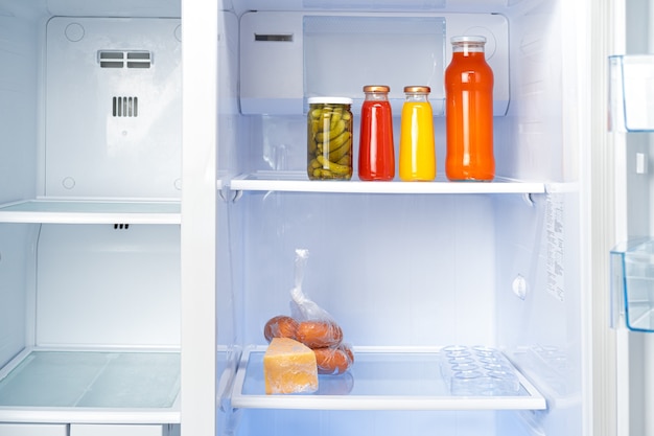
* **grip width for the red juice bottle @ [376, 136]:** 0.06 meters
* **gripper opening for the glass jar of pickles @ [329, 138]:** 0.08 meters
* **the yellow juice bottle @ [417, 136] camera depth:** 2.11 meters
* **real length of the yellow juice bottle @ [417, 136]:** 0.17 meters
